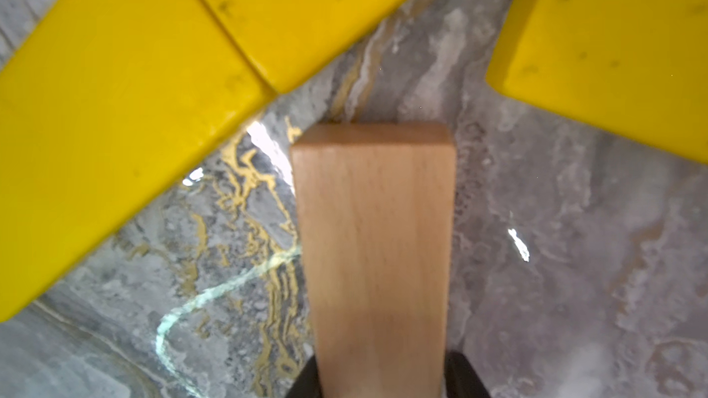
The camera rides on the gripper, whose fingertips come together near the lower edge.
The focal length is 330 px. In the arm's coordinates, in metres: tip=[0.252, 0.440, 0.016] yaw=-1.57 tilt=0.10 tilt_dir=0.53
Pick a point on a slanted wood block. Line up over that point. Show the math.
Slanted wood block: pixel (358, 234)
Where the gripper would land: (385, 375)
Gap right in the image ≈ -0.004 m
Gap up in the image ≈ 0.050 m
Image right, in the arm's axes = (cos(yaw), sin(yaw)) = (cos(-1.57), sin(-1.57)) = (0.001, -1.000)
Image up, in the arm's axes = (-sin(yaw), cos(yaw)) = (1.000, 0.001)
Move = gap right × image right + gap up × image up = -0.004 × (0.001, -1.000) + 0.050 × (1.000, 0.001) = (0.050, 0.004) m
Goal = tip + move = (0.252, 0.440) + (0.050, 0.004) = (0.302, 0.444) m
Length of the move = √(0.050² + 0.004²) = 0.050 m
Lined up before moving (within 0.02 m)? 0.050 ≥ 0.02, so no
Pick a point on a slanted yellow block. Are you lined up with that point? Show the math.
Slanted yellow block: pixel (129, 85)
Where the gripper would land: (385, 375)
Gap right in the image ≈ -0.041 m
Gap up in the image ≈ 0.076 m
Image right, in the arm's axes = (cos(yaw), sin(yaw)) = (cos(-1.57), sin(-1.57)) = (0.001, -1.000)
Image up, in the arm's axes = (-sin(yaw), cos(yaw)) = (1.000, 0.001)
Move = gap right × image right + gap up × image up = -0.041 × (0.001, -1.000) + 0.076 × (1.000, 0.001) = (0.076, 0.041) m
Goal = tip + move = (0.252, 0.440) + (0.076, 0.041) = (0.328, 0.481) m
Length of the move = √(0.076² + 0.041²) = 0.086 m
Lined up (within 0.02 m)? 0.086 ≥ 0.02, so no
